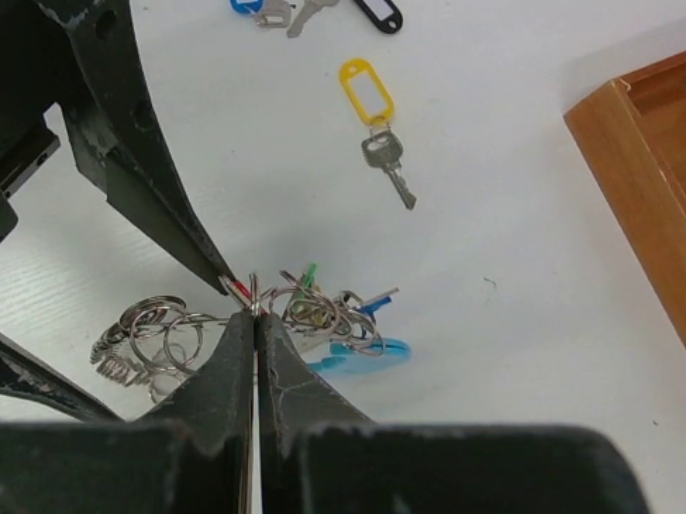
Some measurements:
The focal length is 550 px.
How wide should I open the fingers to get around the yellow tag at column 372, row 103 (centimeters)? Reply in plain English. My estimate is 2.3 centimeters.
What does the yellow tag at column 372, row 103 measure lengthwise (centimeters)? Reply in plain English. 4.9 centimeters.
